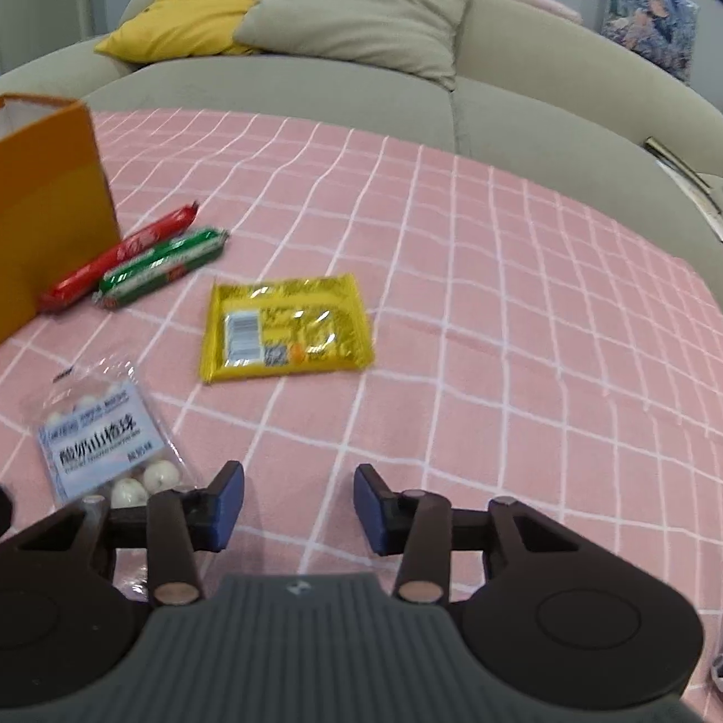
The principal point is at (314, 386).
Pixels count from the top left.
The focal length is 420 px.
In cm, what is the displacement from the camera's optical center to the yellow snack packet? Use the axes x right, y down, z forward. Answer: (-0.8, -2.2, 20.7)
